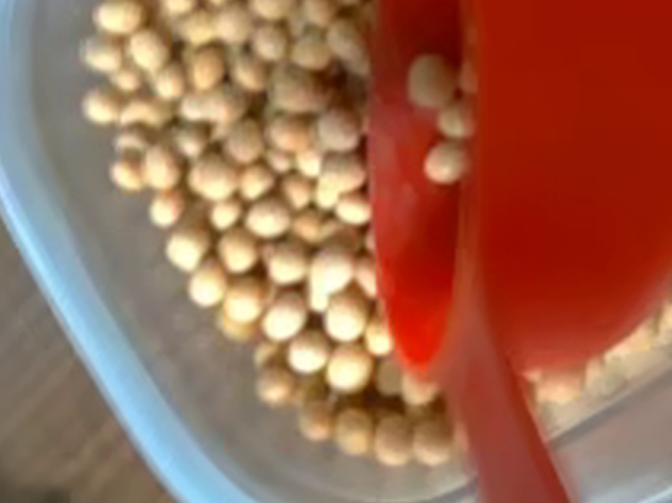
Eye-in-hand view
Estimate depth: pixel (501, 141).
Approx. 0.09 metres
Along the viewing direction, how far away is pixel (507, 310)?
Approx. 0.09 metres
what is distance between pixel (125, 23) and pixel (501, 141)
Approx. 0.09 metres
Quick check: how far is pixel (329, 167) from pixel (234, 437)?
Approx. 0.04 metres
What's the depth to pixel (281, 358)?
Approx. 0.16 metres
How far is pixel (253, 30) from where the picture was taken?
Approx. 0.15 metres
Tell me if pixel (125, 23) is nearer to the camera than 0.09 metres. Write 1 for yes and 0 for no.
0
How far does the camera sit from pixel (234, 437)?
Approx. 0.15 metres
